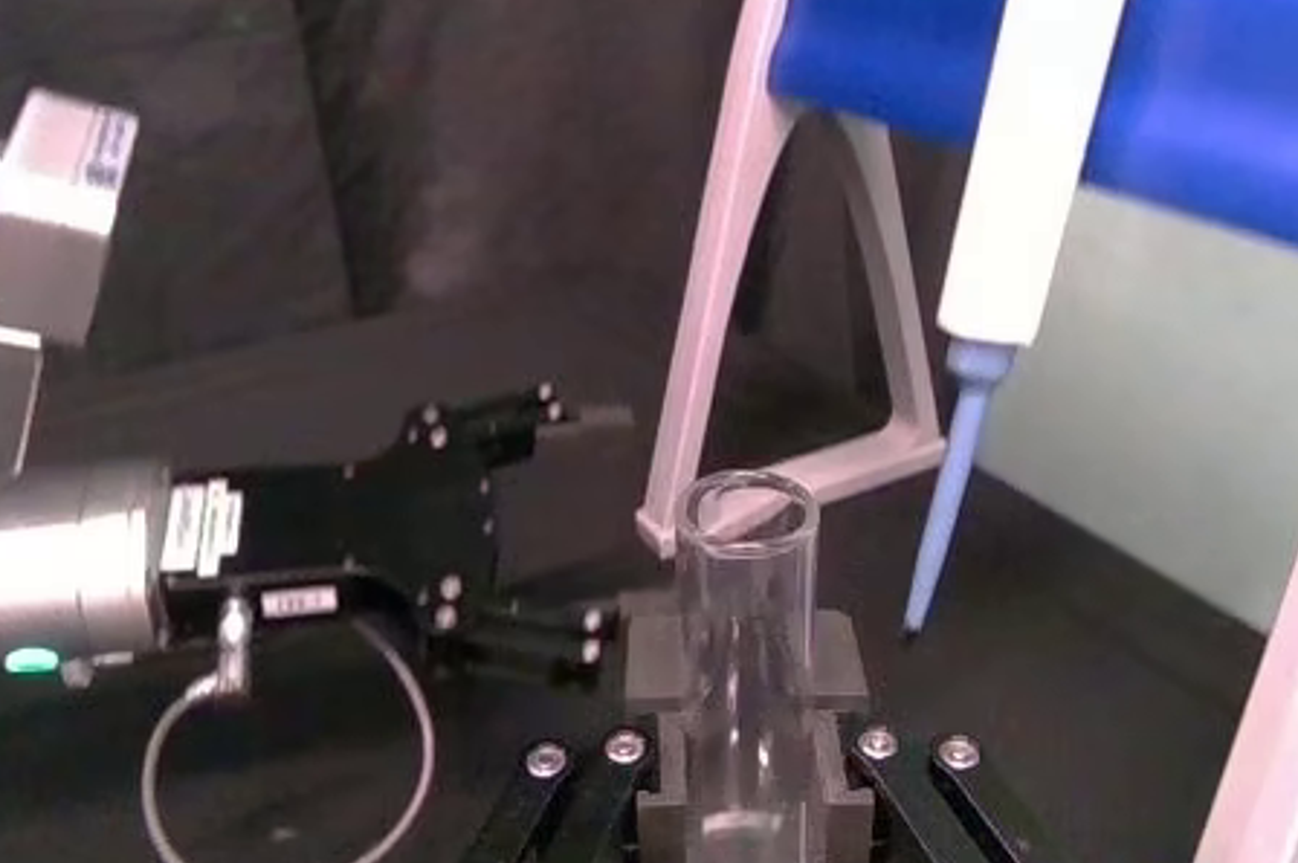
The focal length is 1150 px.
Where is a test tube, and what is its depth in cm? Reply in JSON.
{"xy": [734, 502], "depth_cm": 14.5}
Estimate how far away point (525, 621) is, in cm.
33.1
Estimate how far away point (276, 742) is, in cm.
41.4
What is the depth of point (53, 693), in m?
0.447
